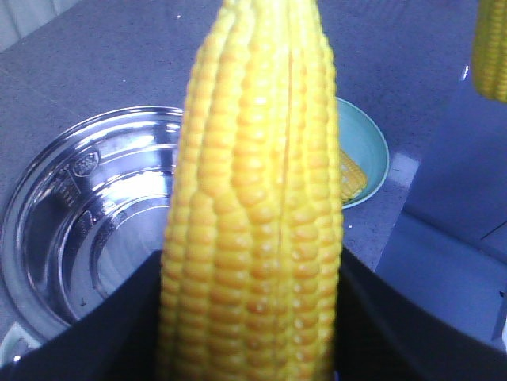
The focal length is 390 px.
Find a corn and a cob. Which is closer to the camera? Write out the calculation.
Corn: pixel (252, 248), depth ≈ 8.4 cm
Cob: pixel (354, 178), depth ≈ 49.8 cm
Compare the depths: 8.4 < 49.8
Closer to the camera: corn
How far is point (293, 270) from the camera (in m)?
0.09
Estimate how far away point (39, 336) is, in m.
0.28
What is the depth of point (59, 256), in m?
0.36
